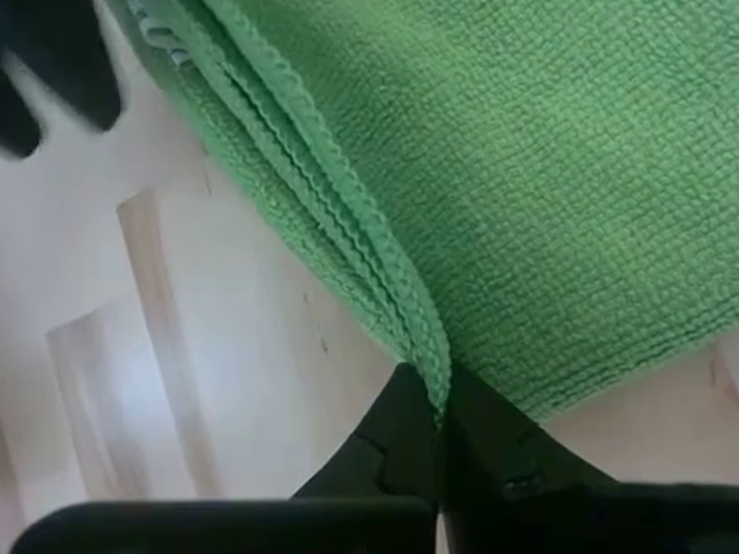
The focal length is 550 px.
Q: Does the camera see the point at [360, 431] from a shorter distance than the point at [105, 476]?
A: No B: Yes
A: B: Yes
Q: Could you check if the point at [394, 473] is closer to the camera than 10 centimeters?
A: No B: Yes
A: B: Yes
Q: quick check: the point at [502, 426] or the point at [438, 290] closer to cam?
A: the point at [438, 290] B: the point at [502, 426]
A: B: the point at [502, 426]
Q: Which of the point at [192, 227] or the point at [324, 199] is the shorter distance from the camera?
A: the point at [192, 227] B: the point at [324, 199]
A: B: the point at [324, 199]
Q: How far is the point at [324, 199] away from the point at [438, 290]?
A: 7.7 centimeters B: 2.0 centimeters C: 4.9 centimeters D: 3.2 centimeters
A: D: 3.2 centimeters
